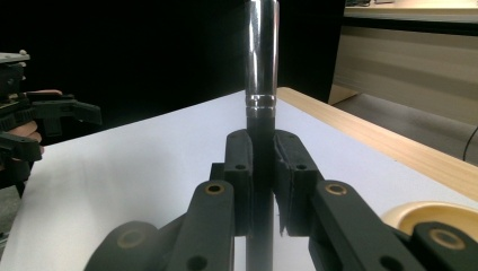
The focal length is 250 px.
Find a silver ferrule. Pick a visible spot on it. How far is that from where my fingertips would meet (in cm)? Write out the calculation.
Where the fingertips would meet: at (258, 153), depth ≈ 11.2 cm
Silver ferrule: at (266, 55), depth ≈ 8.7 cm
Ahead = object depth - fingertip depth = 8.7 - 11.2 = -2.5 cm
Right of the fingertips ≈ 0.1 cm
Down from the fingertips ≈ -3.6 cm
Distance = √(ahead² + right² + down²) = √((-2.5)² + 0.1² + (-3.6)²) = 4.4 cm
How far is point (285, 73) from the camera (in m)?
1.12
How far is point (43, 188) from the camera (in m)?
0.37
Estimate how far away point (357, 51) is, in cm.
150.8
